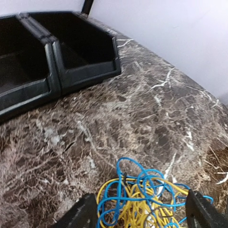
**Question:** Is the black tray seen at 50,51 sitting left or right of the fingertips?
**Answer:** left

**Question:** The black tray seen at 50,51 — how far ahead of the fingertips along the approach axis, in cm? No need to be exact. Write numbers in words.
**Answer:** eleven centimetres

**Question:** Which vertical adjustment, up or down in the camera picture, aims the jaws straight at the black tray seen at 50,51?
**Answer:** up

